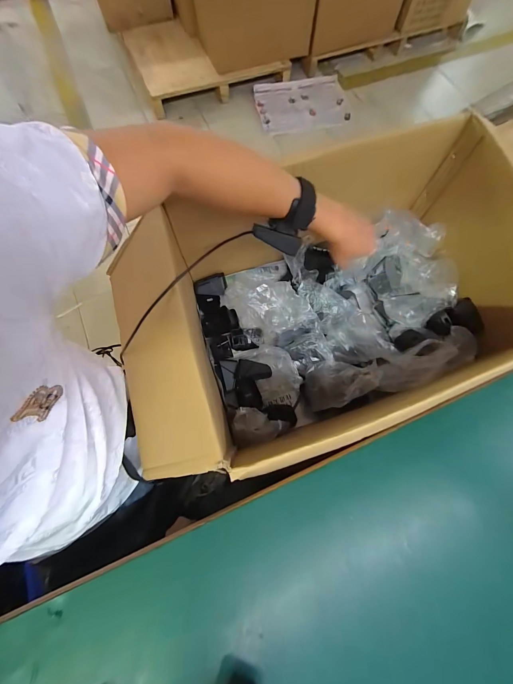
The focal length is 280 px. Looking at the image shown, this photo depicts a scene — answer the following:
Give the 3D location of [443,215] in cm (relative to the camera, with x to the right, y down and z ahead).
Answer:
(35.9, -24.2, 53.0)

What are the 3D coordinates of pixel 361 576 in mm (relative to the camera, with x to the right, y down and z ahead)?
(196, 437, 514)

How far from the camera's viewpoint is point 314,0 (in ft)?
4.817

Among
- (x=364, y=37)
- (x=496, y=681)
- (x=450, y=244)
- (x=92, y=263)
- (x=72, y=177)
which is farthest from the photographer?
(x=364, y=37)

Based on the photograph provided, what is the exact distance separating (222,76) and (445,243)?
183.7 centimetres

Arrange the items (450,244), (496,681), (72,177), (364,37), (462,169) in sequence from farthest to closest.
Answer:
(364,37), (450,244), (462,169), (496,681), (72,177)

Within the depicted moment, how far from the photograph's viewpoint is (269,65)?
65.23 inches

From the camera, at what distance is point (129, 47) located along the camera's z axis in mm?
1615

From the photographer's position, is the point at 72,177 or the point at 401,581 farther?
the point at 401,581

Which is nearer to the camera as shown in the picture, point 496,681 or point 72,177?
point 72,177

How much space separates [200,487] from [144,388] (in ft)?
0.588

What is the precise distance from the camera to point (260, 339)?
546mm

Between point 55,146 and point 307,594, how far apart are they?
0.741m

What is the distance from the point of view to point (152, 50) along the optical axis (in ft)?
5.310

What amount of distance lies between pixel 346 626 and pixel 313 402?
14.35 inches

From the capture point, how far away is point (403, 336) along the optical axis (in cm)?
53.6

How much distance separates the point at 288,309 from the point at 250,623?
0.590 metres

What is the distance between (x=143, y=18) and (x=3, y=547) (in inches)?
107.57

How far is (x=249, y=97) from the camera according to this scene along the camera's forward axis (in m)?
1.747

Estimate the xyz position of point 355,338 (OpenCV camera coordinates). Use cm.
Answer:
(17.7, -0.7, 49.5)

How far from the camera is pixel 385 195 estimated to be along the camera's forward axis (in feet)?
1.673

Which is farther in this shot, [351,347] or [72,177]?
[351,347]

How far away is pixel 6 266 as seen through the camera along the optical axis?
0.171 metres
